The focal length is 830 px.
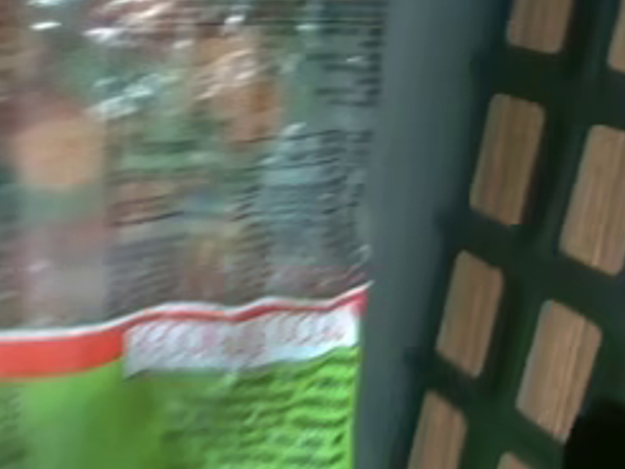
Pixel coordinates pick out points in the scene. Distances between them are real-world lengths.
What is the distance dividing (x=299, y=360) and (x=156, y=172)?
0.052m

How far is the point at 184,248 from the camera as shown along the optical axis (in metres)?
0.146

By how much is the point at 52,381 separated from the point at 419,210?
86 mm

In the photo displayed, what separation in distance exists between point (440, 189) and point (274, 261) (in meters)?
0.046

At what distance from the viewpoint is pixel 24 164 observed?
0.127 metres

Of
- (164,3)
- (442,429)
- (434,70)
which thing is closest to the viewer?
(164,3)

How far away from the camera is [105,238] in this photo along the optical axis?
0.138m

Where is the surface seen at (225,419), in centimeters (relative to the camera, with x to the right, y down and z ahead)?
(-1.8, 3.6, 16.7)

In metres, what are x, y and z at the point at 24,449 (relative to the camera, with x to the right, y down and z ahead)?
(-0.053, 0.040, 0.149)

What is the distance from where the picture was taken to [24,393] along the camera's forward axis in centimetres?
14.4

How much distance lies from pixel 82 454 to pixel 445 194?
0.092 metres

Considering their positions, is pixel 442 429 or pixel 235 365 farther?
pixel 442 429

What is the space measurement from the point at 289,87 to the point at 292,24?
1.1cm

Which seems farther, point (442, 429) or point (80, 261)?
point (442, 429)

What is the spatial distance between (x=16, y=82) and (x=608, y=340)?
0.111 metres

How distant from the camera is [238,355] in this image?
6.33 inches

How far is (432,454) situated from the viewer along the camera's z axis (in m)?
0.198

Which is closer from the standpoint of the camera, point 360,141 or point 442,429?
point 360,141

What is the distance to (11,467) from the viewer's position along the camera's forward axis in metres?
0.149

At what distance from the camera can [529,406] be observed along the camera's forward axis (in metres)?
0.175

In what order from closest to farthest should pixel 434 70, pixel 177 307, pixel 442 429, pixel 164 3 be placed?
1. pixel 164 3
2. pixel 177 307
3. pixel 434 70
4. pixel 442 429

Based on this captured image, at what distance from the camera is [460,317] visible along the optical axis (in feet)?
0.615

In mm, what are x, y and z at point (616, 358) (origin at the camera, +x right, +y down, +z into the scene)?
(51, 21, 158)
